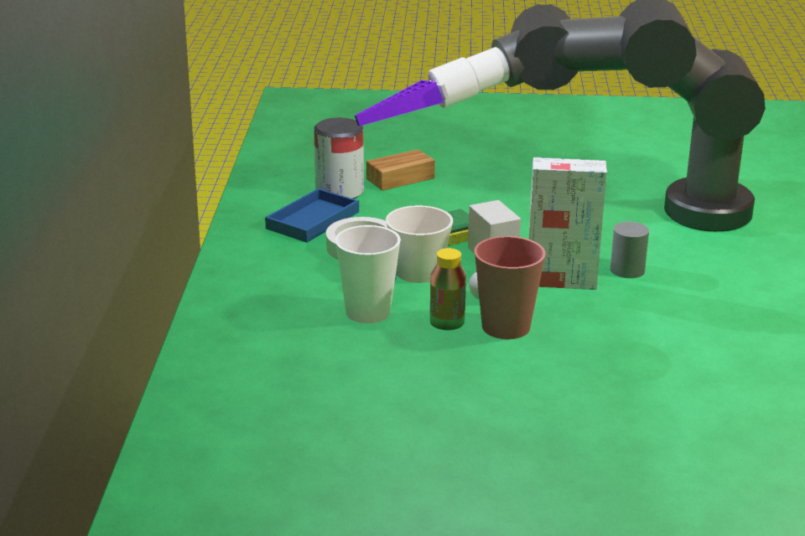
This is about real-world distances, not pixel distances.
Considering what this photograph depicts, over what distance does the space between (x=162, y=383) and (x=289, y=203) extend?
47.7 cm

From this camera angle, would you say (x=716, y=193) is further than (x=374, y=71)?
No

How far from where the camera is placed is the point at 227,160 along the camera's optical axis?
4253 mm

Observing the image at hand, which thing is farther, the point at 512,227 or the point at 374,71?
the point at 374,71

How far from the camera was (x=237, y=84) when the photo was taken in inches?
191.03

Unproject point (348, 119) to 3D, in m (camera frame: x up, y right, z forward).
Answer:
(0.225, -0.082, 2.080)

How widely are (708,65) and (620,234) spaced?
0.920 ft

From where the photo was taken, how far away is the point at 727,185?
1.994 m

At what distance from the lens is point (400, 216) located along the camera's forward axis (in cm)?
187.6

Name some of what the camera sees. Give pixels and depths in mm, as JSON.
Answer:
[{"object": "cup", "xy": [419, 239], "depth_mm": 1809}, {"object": "can", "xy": [339, 157], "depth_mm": 2042}]

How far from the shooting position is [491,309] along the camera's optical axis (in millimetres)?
1705

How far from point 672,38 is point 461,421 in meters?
0.651

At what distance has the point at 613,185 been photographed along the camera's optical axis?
2.141m

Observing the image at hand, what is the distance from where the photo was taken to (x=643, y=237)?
1845 mm

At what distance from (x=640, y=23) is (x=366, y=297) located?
21.32 inches

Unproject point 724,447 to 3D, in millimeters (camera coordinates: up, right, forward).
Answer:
(-199, 356, 1520)

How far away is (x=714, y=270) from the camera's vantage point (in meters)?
1.893
